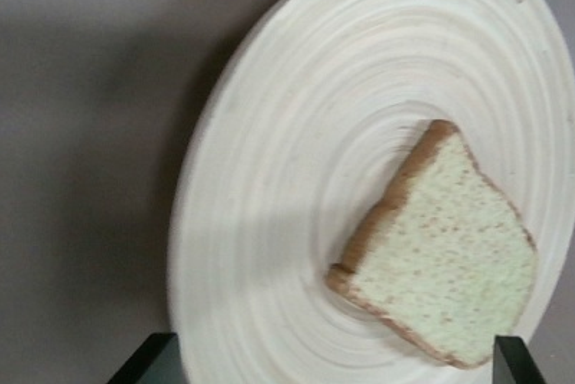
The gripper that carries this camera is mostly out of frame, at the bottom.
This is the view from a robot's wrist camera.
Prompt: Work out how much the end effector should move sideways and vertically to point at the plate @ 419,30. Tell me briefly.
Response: Adjust 3.6 centimeters right and 11.9 centimeters up.

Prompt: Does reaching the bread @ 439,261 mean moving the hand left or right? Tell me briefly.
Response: The bread @ 439,261? right.

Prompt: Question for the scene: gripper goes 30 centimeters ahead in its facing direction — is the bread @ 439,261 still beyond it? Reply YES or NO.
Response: NO

